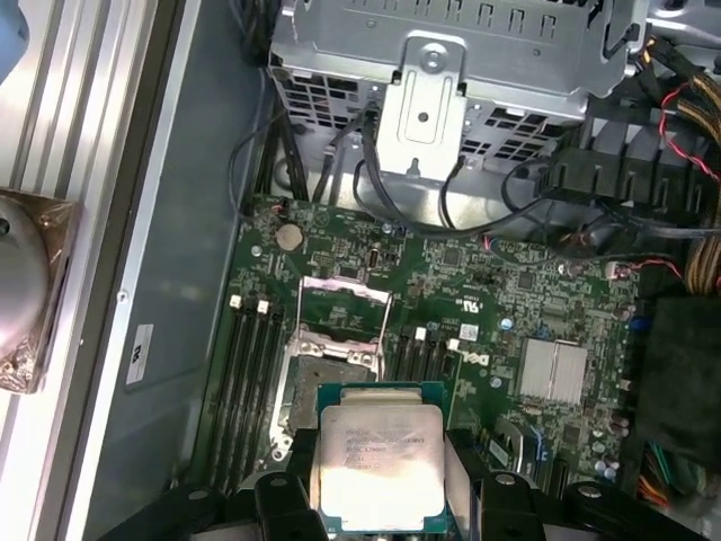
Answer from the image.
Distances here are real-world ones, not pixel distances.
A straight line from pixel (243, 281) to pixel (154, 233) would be 5.5 inches long.
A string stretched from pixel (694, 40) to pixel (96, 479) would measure 14.9 inches.
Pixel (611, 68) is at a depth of 8.6 inches.
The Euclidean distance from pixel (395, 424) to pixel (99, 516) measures 6.7 inches.
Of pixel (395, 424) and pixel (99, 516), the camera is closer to pixel (395, 424).
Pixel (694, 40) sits 9.9 inches from the camera.
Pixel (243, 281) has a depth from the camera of 13.4 inches.
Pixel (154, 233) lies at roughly 8.0 inches from the camera.
